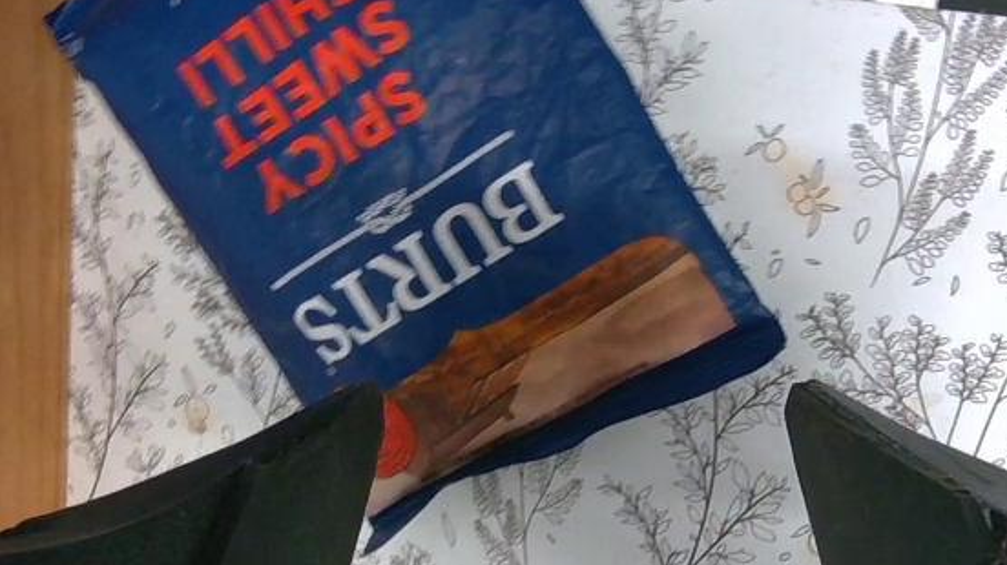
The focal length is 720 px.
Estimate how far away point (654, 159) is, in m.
0.179
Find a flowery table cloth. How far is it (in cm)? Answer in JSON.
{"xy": [933, 183], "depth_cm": 17.9}
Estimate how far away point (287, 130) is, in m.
0.187
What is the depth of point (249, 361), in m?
0.230
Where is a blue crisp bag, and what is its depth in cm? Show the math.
Pixel: (356, 70)
Endpoints: (230, 289), (610, 52)
Size in the image = sqrt((610 - 230)**2 + (289 - 52)**2) = 448 px
Physical size ~ 12.4 cm
Distance from the camera = focal length * physical size / size in the image = 720 * 12.4 / 448 = 19.9 cm
